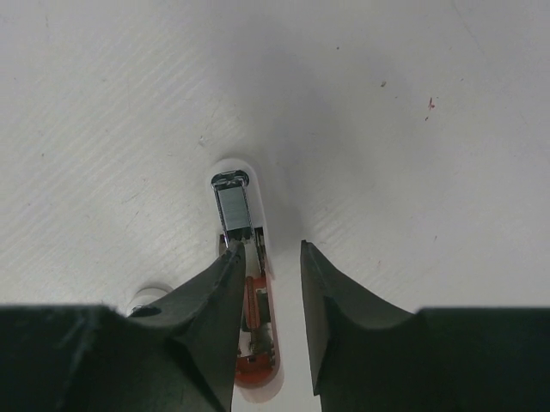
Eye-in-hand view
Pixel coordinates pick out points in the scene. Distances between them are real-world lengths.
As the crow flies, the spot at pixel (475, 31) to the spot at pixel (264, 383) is 0.192 m.
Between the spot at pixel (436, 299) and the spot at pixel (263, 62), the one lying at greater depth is the spot at pixel (436, 299).
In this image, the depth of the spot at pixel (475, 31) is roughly 0.166 m.
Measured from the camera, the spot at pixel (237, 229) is 0.166 m away.
